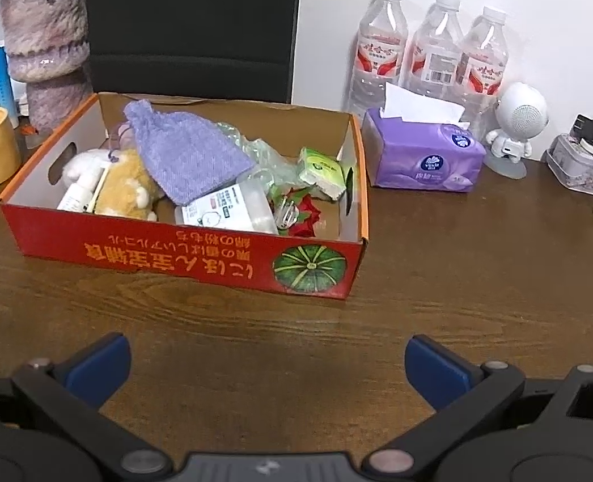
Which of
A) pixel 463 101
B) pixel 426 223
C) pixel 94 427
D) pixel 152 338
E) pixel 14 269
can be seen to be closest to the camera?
pixel 94 427

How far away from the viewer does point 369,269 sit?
0.40 m

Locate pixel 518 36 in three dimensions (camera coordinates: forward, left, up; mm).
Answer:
(492, -322, 290)

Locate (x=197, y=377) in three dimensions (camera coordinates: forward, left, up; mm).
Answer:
(294, 72, -101)

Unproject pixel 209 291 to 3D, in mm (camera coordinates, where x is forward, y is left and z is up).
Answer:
(355, 74, -43)

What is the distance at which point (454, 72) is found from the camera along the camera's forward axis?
19.42 inches

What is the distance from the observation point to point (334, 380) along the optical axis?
1.000ft

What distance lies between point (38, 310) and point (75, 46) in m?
0.36

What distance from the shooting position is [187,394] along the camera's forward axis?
0.929ft

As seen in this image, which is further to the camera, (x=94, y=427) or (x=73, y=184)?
(x=73, y=184)

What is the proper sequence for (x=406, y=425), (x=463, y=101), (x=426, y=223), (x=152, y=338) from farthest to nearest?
1. (x=463, y=101)
2. (x=426, y=223)
3. (x=152, y=338)
4. (x=406, y=425)

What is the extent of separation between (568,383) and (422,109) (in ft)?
1.52

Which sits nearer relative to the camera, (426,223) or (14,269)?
(14,269)

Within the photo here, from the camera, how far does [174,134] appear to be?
38.6 centimetres

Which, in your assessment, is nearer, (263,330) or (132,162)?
(263,330)

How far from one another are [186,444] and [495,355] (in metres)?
0.26

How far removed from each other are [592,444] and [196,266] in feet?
1.05

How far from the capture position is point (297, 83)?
1.905 ft

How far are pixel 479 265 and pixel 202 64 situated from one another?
1.231ft

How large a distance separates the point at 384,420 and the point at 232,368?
12.0 centimetres

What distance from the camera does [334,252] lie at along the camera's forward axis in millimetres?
319

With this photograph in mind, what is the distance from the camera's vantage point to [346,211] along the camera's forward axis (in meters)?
0.41

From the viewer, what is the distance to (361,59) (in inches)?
19.69
